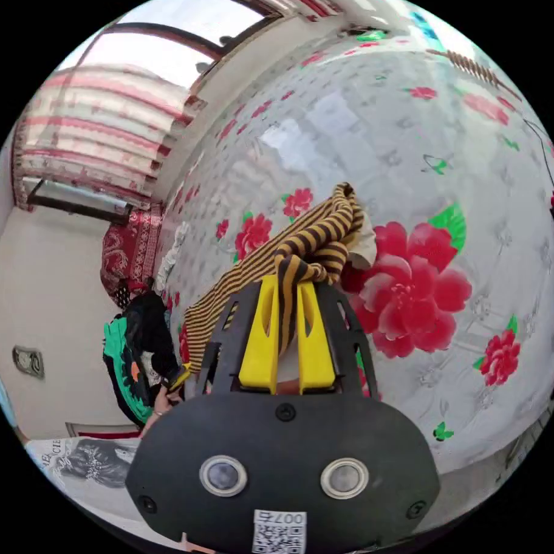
Question: The spot at pixel 389,181 is how far from the camera in inches? Round it. Number only.
Answer: 9

Question: what is distance between the spot at pixel 376,293 and the spot at pixel 389,181
(in inches) Round it. Number only.
Answer: 8

Question: Tell me which of the spot at pixel 376,293 and the spot at pixel 154,283 sits nearer to the lens.
Answer: spot at pixel 376,293

